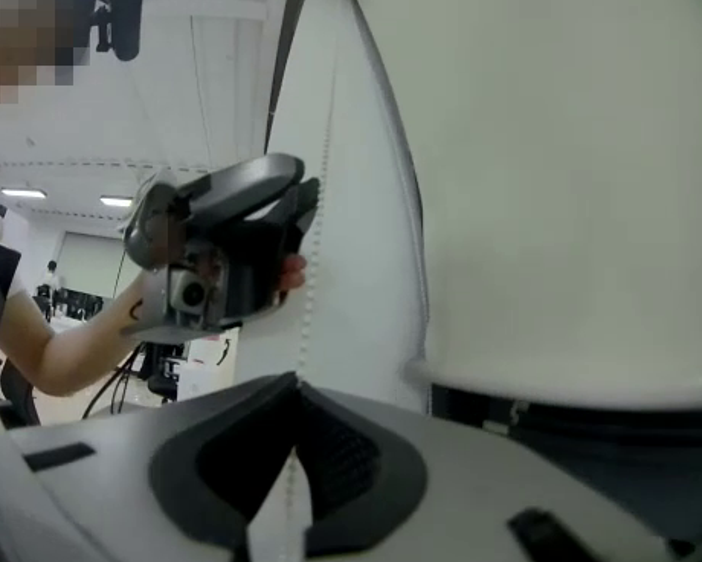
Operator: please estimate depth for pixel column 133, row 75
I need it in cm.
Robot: 81.3
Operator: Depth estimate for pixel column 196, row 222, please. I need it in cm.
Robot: 13.9
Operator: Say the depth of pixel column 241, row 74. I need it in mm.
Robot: 1091
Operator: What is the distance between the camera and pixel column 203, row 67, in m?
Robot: 0.972
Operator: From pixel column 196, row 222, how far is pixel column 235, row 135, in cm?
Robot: 210.9
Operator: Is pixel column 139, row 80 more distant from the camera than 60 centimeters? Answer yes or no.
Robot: Yes.
